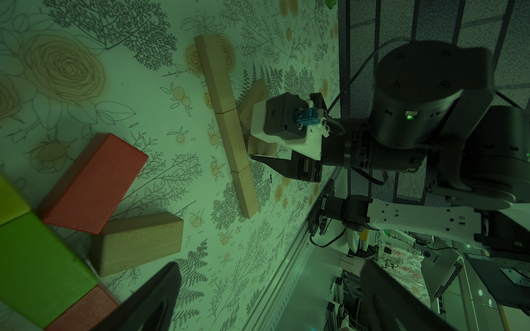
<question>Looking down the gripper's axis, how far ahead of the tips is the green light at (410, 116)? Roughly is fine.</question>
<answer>81 millimetres</answer>
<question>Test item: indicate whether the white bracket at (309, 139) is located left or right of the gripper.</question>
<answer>Right</answer>
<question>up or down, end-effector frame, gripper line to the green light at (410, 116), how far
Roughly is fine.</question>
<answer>Up 54 millimetres</answer>
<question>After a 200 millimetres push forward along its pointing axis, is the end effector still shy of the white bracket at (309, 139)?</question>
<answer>No</answer>
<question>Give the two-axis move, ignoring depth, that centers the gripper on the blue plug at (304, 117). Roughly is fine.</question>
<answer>Right 30 millimetres, up 51 millimetres</answer>
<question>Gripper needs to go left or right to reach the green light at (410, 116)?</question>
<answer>Right</answer>
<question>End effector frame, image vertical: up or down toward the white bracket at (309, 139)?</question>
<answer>Up</answer>
